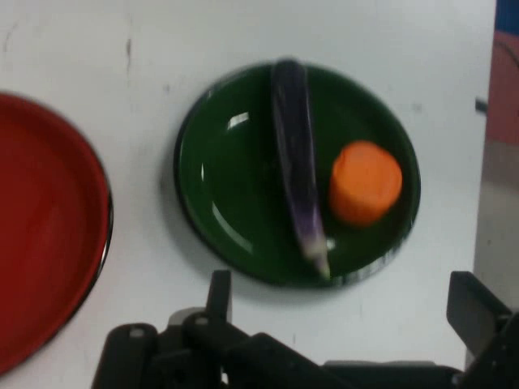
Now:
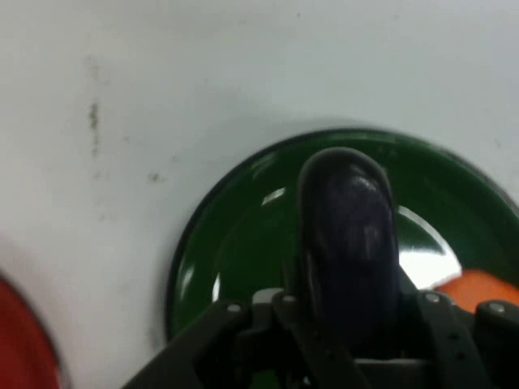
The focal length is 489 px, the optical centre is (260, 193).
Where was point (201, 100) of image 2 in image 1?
[201, 45]
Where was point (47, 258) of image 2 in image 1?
[92, 128]
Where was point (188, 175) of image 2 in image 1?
[189, 89]
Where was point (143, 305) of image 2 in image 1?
[155, 162]
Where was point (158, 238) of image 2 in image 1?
[167, 124]
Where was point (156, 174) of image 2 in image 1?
[168, 86]
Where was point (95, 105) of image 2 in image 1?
[129, 41]
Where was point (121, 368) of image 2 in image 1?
[138, 197]
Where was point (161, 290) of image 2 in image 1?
[168, 155]
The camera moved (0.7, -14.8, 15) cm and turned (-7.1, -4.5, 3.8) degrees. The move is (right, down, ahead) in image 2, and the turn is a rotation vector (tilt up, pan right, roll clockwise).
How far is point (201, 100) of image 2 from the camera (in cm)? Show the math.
Same point in image 1: (201, 45)
Lens distortion: small
Corrected for the turn = (201, 45) rotated by (7.1, 4.5, -3.8) degrees = (226, -19)
Disparity in y = -19 - 100 = -119 px
Pixels from centre = -19 - 193 = -212 px
Depth = (focal length * move down - pixels from centre * move ahead) / disparity = (489 * (-14.8) - (-212) * 15) / (-119) = (-7237.2 - (-3180)) / (-119) = -4057.2 / (-119) = 34.1 cm
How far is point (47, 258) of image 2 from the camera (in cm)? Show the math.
Same point in image 1: (92, 128)
Lens distortion: small
Corrected for the turn = (92, 128) rotated by (7.1, 4.5, -3.8) degrees = (125, 77)
Disparity in y = 77 - 258 = -181 px
Pixels from centre = 77 - 193 = -116 px
Depth = (focal length * move down - pixels from centre * move ahead) / disparity = (489 * (-14.8) - (-116) * 15) / (-181) = (-7237.2 - (-1740)) / (-181) = -5497.2 / (-181) = 30.4 cm
